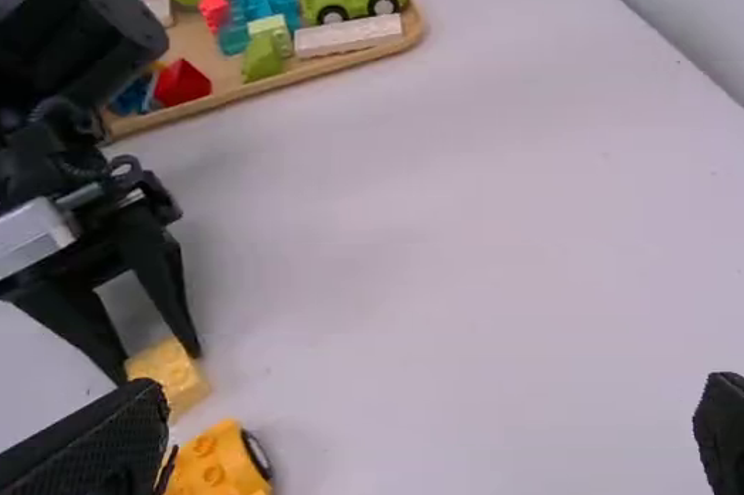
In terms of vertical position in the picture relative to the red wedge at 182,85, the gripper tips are further down.
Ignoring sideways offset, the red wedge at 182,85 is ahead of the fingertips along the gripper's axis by 37.8 centimetres.
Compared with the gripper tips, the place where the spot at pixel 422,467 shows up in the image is lower.
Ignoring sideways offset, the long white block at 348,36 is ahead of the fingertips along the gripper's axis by 43.6 centimetres.
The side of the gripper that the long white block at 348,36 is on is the left.
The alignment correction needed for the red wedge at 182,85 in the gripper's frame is 20.6 centimetres to the left and 3.8 centimetres down.
